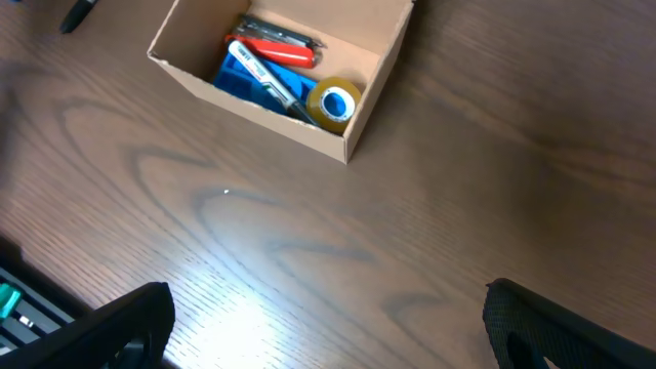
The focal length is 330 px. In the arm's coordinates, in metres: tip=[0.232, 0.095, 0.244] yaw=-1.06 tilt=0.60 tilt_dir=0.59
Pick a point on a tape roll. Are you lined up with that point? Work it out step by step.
Tape roll: at (333, 97)
Spot straight below the gripper: (340, 258)
Error right in the image ≈ -0.005 m
Error up in the image ≈ 0.160 m
Image right, in the arm's axes = (cos(yaw), sin(yaw)) = (cos(-1.06), sin(-1.06)) = (0.489, -0.872)
Image up, in the arm's axes = (-sin(yaw), cos(yaw)) = (0.872, 0.489)
Move = error right * image right + error up * image up = -0.005 * (0.489, -0.872) + 0.160 * (0.872, 0.489) = (0.137, 0.083) m
Goal = tip + move = (0.232, 0.095) + (0.137, 0.083) = (0.369, 0.178) m
Length of the move = sqrt(0.137^2 + 0.083^2) = 0.160 m
Lined up (within 0.02 m)? 0.160 >= 0.02, so no
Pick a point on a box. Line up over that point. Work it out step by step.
Box: at (356, 26)
Spot straight below the gripper: (340, 258)
Error right in the image ≈ 0.019 m
Error up in the image ≈ 0.236 m
Image right, in the arm's axes = (cos(yaw), sin(yaw)) = (cos(-1.06), sin(-1.06)) = (0.489, -0.872)
Image up, in the arm's axes = (-sin(yaw), cos(yaw)) = (0.872, 0.489)
Move = error right * image right + error up * image up = 0.019 * (0.489, -0.872) + 0.236 * (0.872, 0.489) = (0.215, 0.099) m
Goal = tip + move = (0.232, 0.095) + (0.215, 0.099) = (0.447, 0.194) m
Length of the move = sqrt(0.215^2 + 0.099^2) = 0.237 m
Lined up before moving (within 0.02 m)? 0.237 >= 0.02, so no
